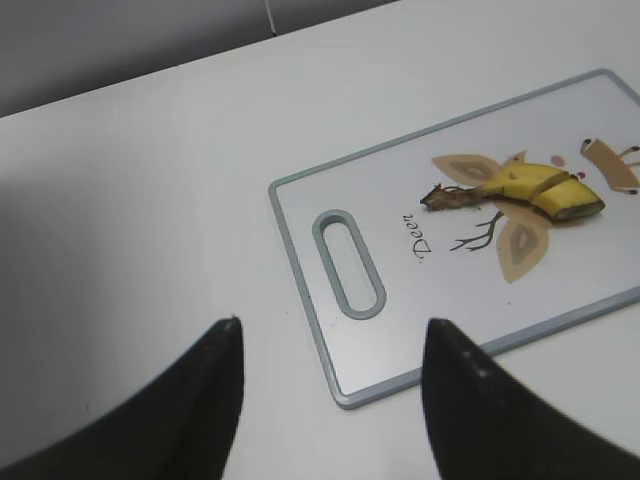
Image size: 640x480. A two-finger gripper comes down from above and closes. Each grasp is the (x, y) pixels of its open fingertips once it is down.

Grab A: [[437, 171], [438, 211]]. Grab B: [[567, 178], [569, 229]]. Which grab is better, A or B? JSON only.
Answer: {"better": "B", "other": "off_balance"}

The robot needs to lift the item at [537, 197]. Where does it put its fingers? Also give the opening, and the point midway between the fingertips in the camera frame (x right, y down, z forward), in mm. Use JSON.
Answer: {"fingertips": [[506, 214], [514, 162]], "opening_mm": 56, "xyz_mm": [164, -32, 430]}

